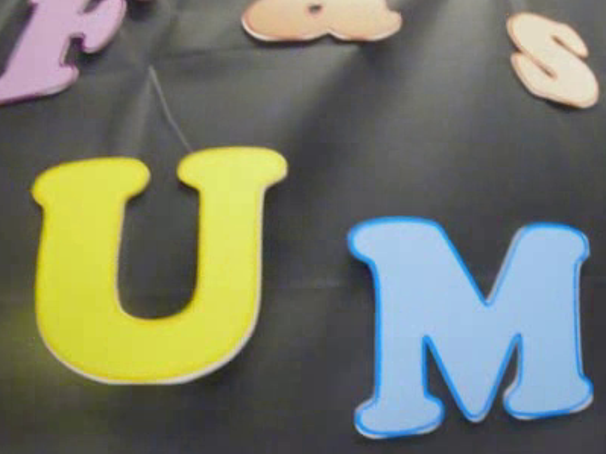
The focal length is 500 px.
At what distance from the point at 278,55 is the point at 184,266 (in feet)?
1.281

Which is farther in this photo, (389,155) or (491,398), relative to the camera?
(389,155)

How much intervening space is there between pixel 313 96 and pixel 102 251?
1.235 ft

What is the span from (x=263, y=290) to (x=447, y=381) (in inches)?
10.77

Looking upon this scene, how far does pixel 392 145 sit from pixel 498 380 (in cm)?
40.4

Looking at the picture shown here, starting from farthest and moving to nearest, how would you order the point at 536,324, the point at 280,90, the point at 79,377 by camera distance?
the point at 280,90 → the point at 536,324 → the point at 79,377

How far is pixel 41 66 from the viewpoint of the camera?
2.308 feet

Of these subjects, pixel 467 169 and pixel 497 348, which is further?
pixel 467 169

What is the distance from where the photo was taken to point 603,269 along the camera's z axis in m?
0.644

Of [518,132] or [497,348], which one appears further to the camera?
[518,132]

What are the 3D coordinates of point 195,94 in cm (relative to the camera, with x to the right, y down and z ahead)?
(-16.3, -22.6, 68.8)

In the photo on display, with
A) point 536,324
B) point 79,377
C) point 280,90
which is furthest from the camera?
point 280,90

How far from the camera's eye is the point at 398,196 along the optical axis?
0.657m

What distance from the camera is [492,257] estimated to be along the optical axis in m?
0.638

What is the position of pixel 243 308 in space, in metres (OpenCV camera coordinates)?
(-0.072, 0.109, 0.573)

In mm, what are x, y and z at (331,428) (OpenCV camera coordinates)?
(30, 280, 549)

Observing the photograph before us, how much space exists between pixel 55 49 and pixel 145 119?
0.285m

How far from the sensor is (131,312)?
0.573 meters

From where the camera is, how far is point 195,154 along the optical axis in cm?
65.3

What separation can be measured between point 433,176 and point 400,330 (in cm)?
25.2

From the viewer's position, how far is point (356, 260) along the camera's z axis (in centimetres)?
62.1

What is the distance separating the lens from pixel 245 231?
610 millimetres

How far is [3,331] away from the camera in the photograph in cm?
54.5
